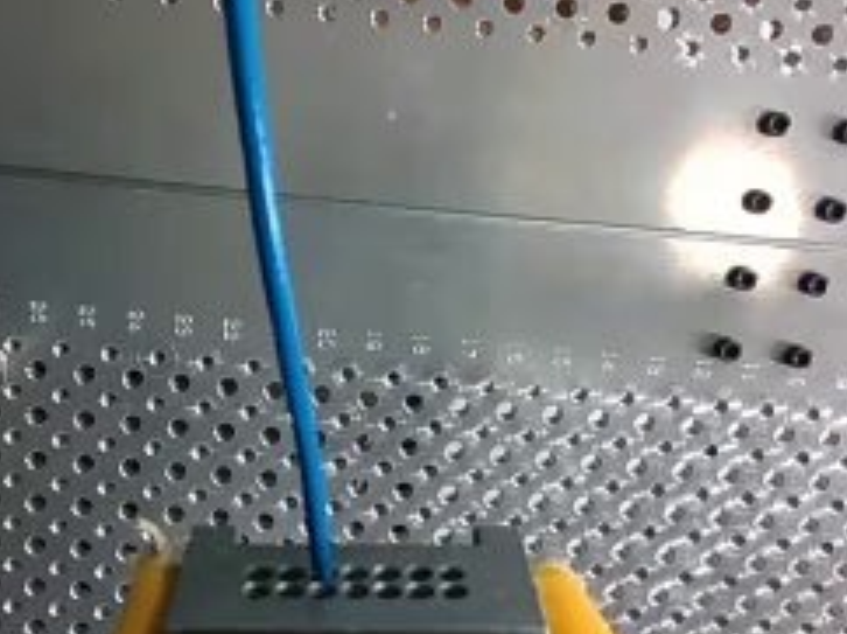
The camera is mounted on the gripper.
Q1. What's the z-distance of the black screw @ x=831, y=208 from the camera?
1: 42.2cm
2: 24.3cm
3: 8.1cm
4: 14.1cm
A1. 1

